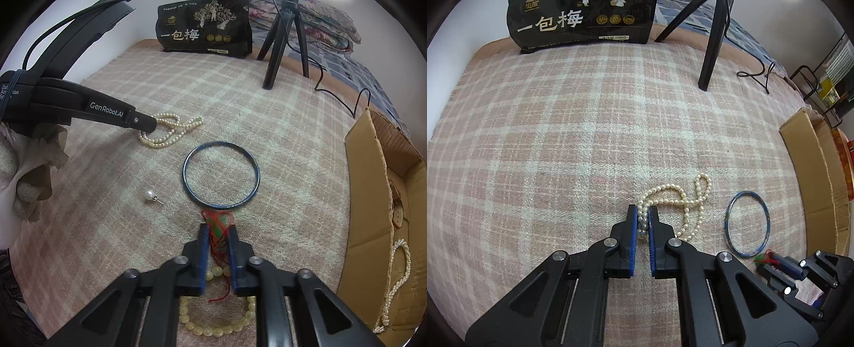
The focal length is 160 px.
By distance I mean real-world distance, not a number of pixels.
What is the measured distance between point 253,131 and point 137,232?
15.3 centimetres

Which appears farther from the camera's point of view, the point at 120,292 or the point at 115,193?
the point at 115,193

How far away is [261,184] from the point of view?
14.1 centimetres

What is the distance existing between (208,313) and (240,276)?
6.3cm

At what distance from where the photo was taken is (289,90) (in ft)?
0.69

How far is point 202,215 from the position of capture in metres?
0.13

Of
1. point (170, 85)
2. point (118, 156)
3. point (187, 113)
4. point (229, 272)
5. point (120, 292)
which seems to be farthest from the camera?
point (170, 85)

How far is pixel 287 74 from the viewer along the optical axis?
0.796 ft

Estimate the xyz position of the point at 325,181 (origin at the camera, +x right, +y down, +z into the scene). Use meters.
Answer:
(0.112, -0.004, 0.140)

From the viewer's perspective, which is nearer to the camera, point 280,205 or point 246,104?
point 280,205

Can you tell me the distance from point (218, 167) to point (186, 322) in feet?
0.44

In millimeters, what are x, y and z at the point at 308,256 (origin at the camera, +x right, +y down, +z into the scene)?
(78, 59, 111)

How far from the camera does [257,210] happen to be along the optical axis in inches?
5.14

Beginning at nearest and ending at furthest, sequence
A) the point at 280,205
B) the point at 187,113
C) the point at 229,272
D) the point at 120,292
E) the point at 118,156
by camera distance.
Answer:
the point at 120,292 → the point at 229,272 → the point at 280,205 → the point at 118,156 → the point at 187,113

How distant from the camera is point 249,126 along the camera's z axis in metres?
0.17

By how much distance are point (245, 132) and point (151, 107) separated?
13.2 centimetres

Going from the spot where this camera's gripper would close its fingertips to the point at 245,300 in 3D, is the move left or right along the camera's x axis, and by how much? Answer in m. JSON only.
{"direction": "right", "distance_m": 0.022}

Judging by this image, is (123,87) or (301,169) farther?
(123,87)

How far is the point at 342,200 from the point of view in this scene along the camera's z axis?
130 millimetres

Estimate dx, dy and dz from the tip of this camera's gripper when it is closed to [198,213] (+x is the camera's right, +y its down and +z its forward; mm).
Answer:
(-14, -14, 1)

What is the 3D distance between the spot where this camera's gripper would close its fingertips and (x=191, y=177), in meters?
0.05

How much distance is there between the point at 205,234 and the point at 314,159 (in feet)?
0.45

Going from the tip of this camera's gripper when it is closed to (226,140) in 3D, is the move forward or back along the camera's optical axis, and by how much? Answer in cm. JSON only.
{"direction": "forward", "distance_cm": 3.4}

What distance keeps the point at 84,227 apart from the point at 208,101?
20.8 centimetres

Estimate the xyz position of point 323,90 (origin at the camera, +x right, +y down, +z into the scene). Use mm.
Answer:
(204, -178, 218)

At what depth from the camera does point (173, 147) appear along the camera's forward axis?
161mm

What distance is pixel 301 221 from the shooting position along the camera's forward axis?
0.407 feet
